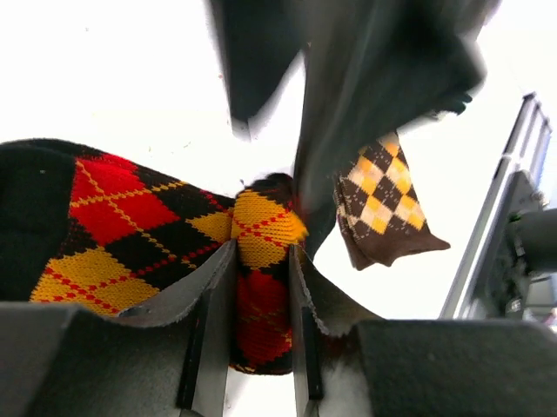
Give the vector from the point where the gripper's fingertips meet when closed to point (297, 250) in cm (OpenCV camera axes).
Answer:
(1.4, -0.2, -1.7)

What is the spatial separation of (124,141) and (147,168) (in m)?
0.02

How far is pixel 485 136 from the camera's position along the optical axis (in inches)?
15.04

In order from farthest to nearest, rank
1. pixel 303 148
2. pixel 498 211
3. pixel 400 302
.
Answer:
pixel 498 211 > pixel 400 302 > pixel 303 148

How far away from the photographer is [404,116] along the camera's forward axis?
0.382 feet

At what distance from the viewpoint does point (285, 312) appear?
134 millimetres

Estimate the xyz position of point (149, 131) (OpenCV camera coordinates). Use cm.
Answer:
(-6.1, -3.8, 16.3)

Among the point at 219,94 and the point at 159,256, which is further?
the point at 219,94

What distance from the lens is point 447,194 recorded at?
0.31m

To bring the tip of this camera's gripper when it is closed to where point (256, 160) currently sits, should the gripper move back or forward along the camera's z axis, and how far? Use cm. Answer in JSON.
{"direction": "forward", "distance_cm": 4.6}

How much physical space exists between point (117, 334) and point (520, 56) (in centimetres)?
62.7

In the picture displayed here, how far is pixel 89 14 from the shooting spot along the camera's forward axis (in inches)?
6.18

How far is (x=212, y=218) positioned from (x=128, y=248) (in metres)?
0.04

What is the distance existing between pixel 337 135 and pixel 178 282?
6.6cm

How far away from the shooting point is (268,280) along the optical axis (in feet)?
0.44

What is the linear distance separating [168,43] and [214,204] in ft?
0.29

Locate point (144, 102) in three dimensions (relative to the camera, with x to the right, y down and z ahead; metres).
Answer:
(-0.064, -0.052, 0.164)

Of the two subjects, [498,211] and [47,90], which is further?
[498,211]

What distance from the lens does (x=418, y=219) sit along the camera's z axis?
25.2 centimetres

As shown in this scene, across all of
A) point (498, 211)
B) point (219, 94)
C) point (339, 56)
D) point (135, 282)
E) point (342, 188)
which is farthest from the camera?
point (498, 211)

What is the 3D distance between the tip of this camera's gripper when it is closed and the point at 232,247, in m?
0.02

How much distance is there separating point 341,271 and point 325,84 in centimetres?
14.8

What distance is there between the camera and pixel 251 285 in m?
0.14

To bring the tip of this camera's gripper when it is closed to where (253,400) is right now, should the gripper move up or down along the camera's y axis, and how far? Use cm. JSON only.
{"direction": "down", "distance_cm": 7.6}

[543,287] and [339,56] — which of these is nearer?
[339,56]

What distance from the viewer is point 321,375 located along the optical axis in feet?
0.19

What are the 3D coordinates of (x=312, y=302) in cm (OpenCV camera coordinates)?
(0.9, 2.3, 8.4)
